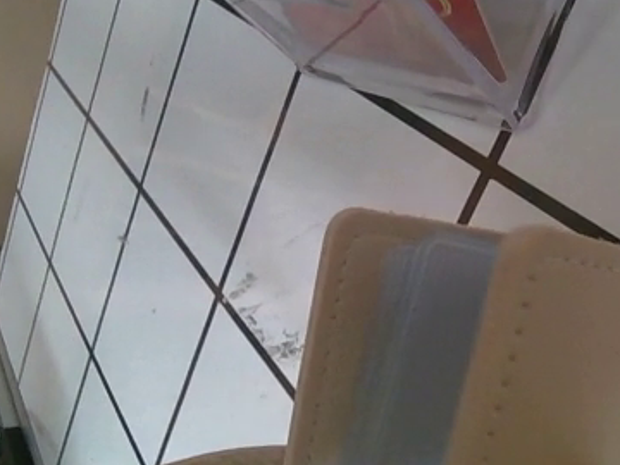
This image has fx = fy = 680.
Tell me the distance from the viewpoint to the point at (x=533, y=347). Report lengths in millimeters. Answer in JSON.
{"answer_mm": 76}
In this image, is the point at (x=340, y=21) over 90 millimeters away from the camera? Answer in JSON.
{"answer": true}
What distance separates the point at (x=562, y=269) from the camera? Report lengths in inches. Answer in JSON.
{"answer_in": 3.1}
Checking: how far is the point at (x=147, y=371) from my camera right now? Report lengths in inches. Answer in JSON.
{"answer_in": 12.8}
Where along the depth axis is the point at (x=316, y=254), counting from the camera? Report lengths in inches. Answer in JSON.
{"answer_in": 9.0}
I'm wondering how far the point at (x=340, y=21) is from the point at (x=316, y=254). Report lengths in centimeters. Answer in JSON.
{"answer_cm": 7.8}
